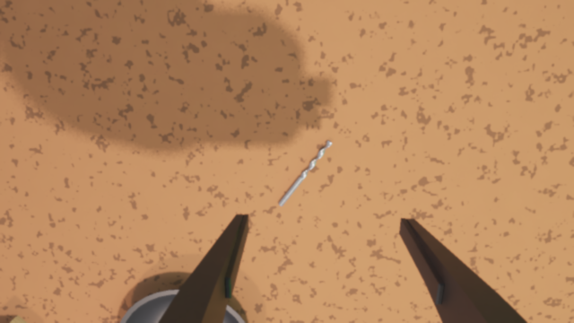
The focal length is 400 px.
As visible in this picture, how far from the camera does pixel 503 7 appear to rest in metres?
0.21

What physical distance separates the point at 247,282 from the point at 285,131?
0.337 ft

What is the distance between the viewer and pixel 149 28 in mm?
215

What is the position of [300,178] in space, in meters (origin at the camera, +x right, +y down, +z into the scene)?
(0.008, 0.010, 0.233)

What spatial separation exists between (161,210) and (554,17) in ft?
0.80

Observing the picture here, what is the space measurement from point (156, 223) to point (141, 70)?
0.306 ft

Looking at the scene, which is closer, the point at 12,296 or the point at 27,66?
the point at 27,66

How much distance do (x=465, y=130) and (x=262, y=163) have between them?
11.8 cm

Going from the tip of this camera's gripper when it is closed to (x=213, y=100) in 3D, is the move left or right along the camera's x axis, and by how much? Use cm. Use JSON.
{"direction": "left", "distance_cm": 5.4}

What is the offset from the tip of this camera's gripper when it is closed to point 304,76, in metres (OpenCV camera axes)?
(-0.003, -0.068, 0.087)

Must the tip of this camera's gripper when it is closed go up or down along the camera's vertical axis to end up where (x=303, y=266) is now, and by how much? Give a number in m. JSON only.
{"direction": "down", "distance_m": 0.046}

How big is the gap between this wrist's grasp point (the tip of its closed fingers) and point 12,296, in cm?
24.7

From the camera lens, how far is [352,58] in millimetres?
216

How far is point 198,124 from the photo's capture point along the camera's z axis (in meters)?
0.23

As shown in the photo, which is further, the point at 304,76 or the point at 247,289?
the point at 247,289

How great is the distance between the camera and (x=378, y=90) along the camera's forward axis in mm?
221

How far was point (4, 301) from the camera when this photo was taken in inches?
10.50

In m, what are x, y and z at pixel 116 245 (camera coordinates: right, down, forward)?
(-0.109, 0.053, 0.252)

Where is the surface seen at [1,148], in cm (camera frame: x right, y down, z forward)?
(-17.0, -0.8, 23.6)

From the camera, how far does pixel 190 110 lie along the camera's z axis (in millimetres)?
227

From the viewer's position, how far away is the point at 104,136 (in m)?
0.23

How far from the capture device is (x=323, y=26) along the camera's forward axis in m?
0.21

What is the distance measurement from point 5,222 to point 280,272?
176 mm

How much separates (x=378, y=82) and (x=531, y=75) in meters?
0.08
